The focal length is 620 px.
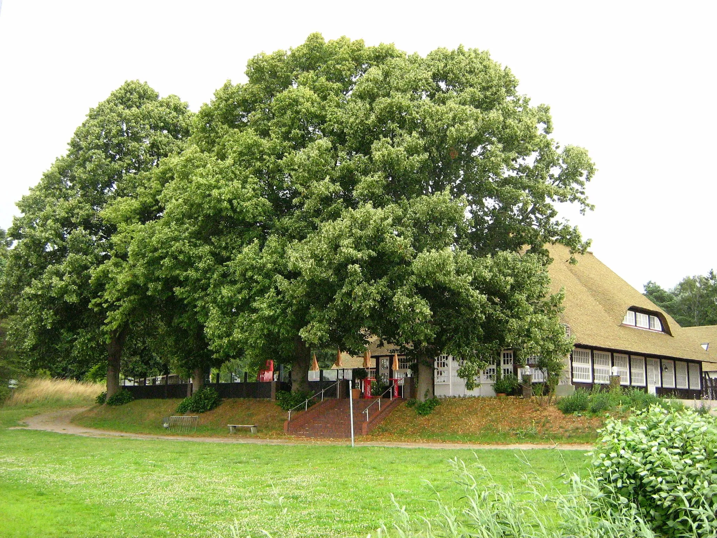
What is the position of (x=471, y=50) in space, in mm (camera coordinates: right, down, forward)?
(4545, -8772, 25016)

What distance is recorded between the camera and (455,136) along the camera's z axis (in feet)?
72.1

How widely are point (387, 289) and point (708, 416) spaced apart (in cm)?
1454

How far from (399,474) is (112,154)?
27.4 meters

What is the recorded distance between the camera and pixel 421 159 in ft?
72.7

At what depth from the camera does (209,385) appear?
35.2 meters

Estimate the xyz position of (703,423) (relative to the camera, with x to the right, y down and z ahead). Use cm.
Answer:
(362, 162, 651)

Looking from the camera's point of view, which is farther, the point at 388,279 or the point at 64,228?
the point at 64,228

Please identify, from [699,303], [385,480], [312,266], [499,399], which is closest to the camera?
[385,480]

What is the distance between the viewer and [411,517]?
28.7 feet

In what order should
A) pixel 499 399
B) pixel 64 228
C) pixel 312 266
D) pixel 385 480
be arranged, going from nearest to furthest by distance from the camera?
pixel 385 480 → pixel 312 266 → pixel 499 399 → pixel 64 228

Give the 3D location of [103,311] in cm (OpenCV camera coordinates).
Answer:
(-1413, 234, 3447)

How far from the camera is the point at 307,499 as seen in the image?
10.4 meters

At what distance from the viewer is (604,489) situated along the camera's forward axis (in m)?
6.80

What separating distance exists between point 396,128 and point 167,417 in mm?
18978

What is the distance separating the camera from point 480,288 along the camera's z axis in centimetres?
2288

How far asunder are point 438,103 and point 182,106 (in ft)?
59.1

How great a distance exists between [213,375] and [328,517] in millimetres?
58916

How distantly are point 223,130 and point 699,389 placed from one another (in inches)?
1235

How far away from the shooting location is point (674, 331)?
3622cm

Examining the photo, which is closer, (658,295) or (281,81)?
(281,81)

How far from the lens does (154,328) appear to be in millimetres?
36812

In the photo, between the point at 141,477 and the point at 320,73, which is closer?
the point at 141,477
